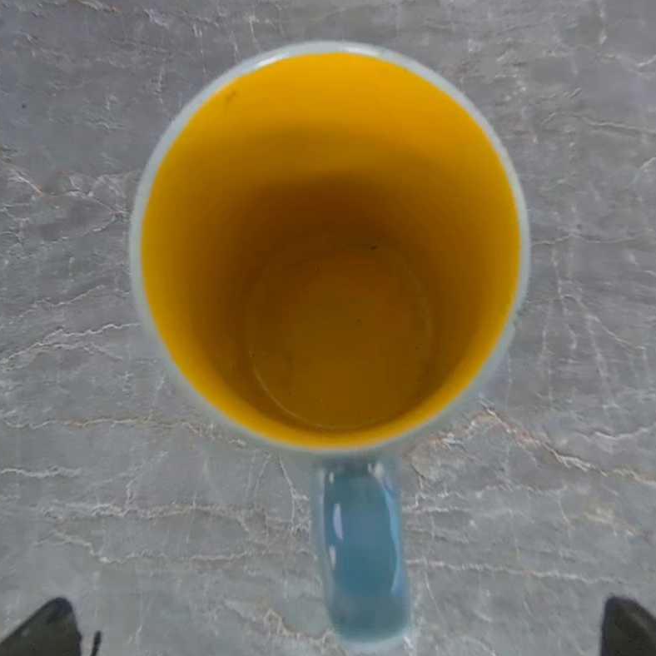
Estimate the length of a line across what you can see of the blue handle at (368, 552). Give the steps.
True size ≈ 1.8 cm
Endpoints: (319, 558), (403, 549)
Size in pixels = √((403 − 319)² + (558 − 549)²) = 84 px
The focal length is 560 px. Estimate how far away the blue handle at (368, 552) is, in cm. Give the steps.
Distance = focal length × true size ÷ size in pixels = 560 × 1.8 ÷ 84 = 12.0 cm
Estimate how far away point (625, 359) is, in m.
0.227
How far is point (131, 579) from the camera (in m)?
0.212
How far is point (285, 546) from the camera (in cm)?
21.4
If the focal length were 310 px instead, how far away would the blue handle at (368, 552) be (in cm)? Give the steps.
Distance = focal length × true size ÷ size in pixels = 310 × 1.8 ÷ 84 = 6.6 cm
